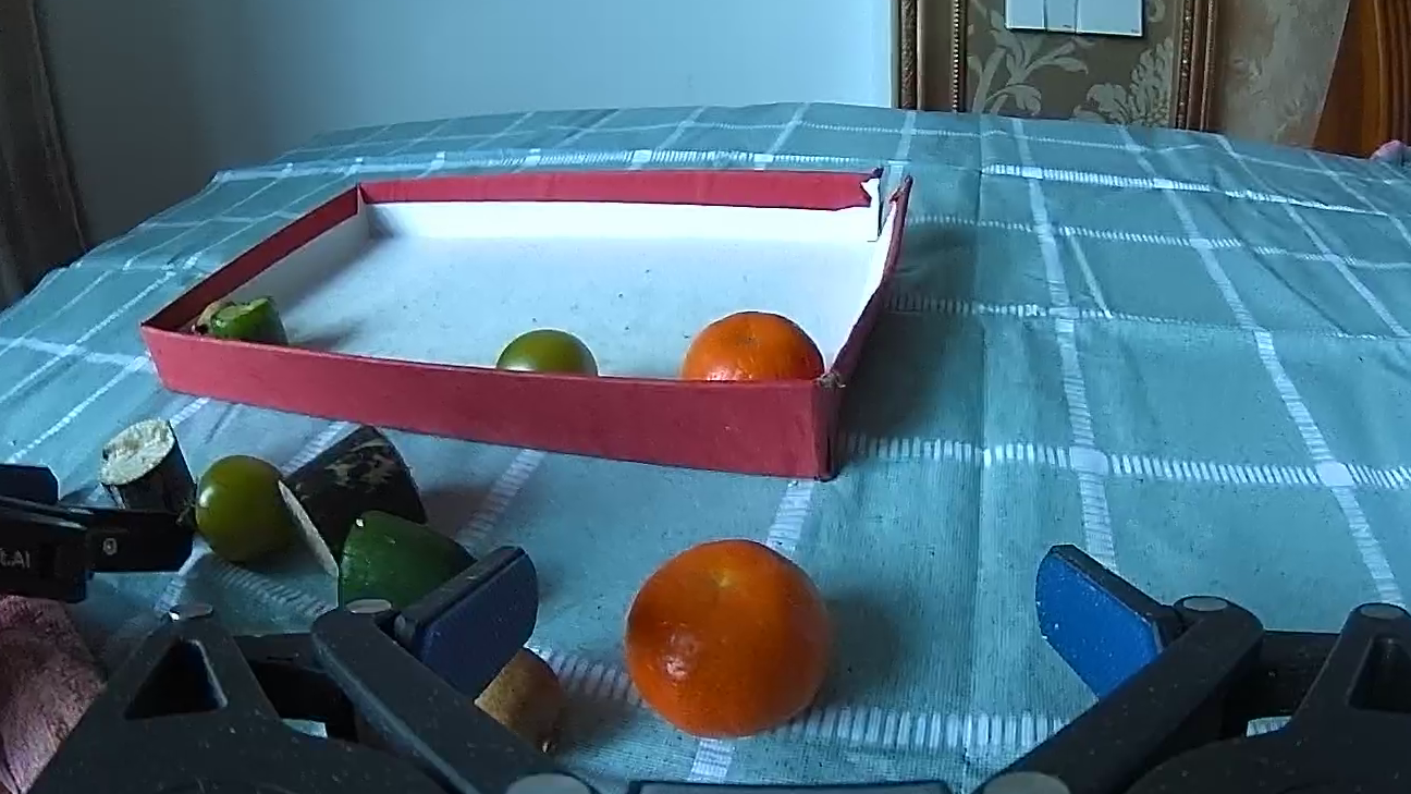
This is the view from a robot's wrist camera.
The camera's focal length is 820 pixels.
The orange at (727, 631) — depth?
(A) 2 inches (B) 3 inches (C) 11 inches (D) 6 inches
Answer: D
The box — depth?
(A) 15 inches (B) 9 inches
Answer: A
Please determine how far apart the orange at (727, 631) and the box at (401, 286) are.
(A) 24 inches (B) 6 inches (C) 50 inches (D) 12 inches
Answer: D
